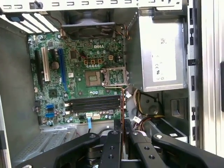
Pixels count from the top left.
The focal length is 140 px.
1. Does the spot at column 172, row 39 appear deeper in the image than the spot at column 23, row 69?
A: Yes B: No
B: No
2. distance camera the spot at column 88, row 98
A: 37.6 cm B: 247.3 cm C: 132.0 cm D: 70.4 cm
A: 37.6 cm
3. Does the gap between the lens and the processor socket at column 113, row 76 exceed 70 cm?
A: No B: Yes
A: No
